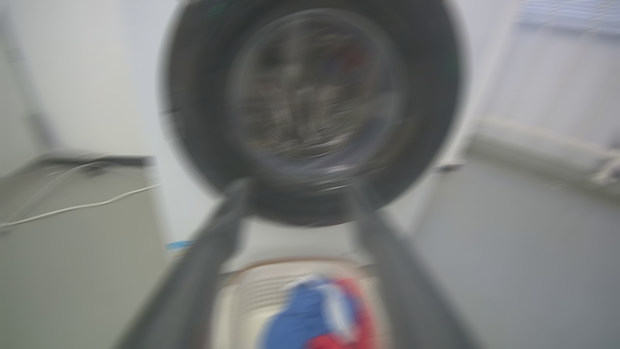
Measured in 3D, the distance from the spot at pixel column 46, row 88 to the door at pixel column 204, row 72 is 96.9 cm.
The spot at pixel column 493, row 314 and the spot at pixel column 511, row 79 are 155.6 cm apart.
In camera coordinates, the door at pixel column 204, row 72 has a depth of 35.4 cm.
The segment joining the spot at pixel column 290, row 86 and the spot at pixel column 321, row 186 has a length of 20.6 cm.
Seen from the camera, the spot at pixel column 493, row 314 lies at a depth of 61.6 cm.
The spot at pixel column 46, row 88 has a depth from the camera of 83.6 cm.
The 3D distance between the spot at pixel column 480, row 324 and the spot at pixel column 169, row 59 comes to 89.8 cm.
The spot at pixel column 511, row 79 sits 149.1 cm from the camera.
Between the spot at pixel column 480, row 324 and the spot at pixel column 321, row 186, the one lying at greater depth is the spot at pixel column 480, row 324.
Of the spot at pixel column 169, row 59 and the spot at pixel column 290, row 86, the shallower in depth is the spot at pixel column 169, row 59.
